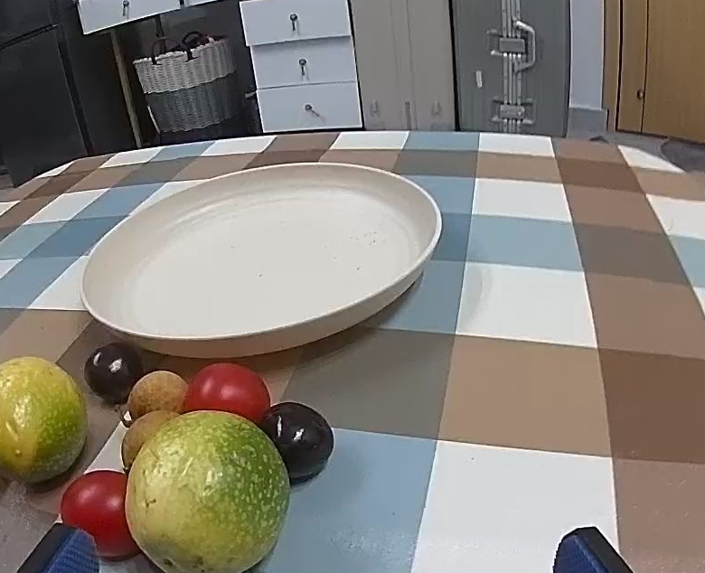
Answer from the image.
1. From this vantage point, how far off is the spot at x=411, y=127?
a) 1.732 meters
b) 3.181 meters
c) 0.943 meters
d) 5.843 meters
a
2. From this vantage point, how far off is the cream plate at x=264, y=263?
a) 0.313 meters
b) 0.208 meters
a
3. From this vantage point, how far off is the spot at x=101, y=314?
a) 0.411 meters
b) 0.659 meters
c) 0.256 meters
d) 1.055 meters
c
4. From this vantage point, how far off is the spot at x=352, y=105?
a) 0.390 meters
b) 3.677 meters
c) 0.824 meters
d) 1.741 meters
d
